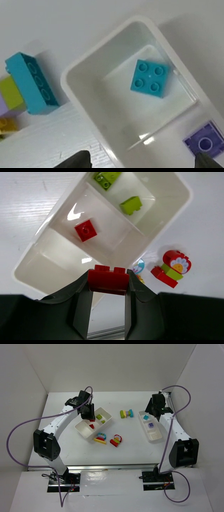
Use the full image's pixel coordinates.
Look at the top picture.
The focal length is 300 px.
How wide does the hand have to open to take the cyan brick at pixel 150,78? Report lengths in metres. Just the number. 0.033
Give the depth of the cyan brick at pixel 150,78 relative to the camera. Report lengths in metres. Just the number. 0.298
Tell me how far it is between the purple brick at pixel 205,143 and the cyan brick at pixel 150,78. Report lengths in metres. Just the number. 0.083
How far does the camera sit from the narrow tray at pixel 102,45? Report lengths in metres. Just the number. 0.262
